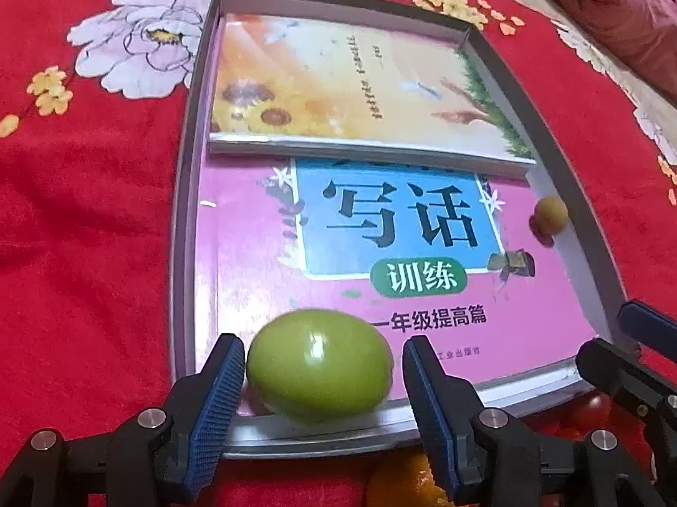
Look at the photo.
Q: Suppose a depth-based mist overlay is applied to the picture. Which of the small brownish fruit near (549, 214) or the green fruit near (319, 365) would be hidden more by the mist? Answer in JSON.
A: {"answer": "the small brownish fruit"}
Q: If a depth cutoff kept only the closer of the small brownish fruit near (549, 214) and the green fruit near (319, 365), would the small brownish fruit near (549, 214) be kept? Answer in JSON.
A: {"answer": "no"}
Q: Which way would a fan aimed from the green fruit near (319, 365) at the small brownish fruit near (549, 214) push the air, right or left as seen by the camera? Answer in JSON.
A: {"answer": "right"}
Q: Using pixel coordinates with the origin at the top-left corner, does the green fruit near (319, 365) have a larger x value than the small brownish fruit near (549, 214)? Answer in JSON.
A: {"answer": "no"}
Q: Using top-left origin pixel coordinates, which of the green fruit near (319, 365) or the small brownish fruit near (549, 214) has the minimum vertical coordinate? Answer in JSON.
A: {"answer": "the small brownish fruit"}
